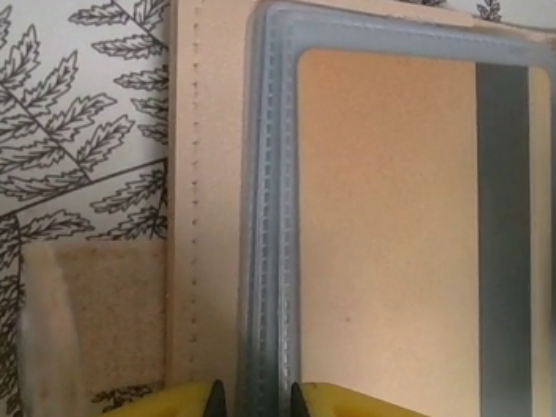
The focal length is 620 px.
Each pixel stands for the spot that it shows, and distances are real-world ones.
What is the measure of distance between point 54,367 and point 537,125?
0.097 m

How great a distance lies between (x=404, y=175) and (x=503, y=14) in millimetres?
48

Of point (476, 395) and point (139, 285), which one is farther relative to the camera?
point (476, 395)

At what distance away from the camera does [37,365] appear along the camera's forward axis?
0.083 m

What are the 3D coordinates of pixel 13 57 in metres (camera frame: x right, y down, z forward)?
(-0.037, -0.021, 0.082)

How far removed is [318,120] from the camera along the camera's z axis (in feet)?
0.323

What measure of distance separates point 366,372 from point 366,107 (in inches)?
1.72

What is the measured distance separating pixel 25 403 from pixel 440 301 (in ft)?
0.227

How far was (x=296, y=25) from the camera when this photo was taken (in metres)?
0.098

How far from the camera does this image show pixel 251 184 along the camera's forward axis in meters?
0.095

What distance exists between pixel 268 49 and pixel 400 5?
0.107 feet

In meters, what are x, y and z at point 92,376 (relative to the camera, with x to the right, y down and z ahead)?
(-0.027, 0.024, 0.088)

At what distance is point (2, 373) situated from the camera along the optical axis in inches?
3.28

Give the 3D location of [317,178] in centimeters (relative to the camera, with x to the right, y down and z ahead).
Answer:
(0.6, -0.5, 9.8)

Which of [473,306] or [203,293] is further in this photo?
[473,306]

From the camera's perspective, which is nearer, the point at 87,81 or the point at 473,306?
the point at 87,81

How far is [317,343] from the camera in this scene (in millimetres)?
99

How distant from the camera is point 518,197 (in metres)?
0.118

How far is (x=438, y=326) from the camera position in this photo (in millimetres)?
110

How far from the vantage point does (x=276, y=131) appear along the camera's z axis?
9.6cm

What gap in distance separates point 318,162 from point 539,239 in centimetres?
5.1
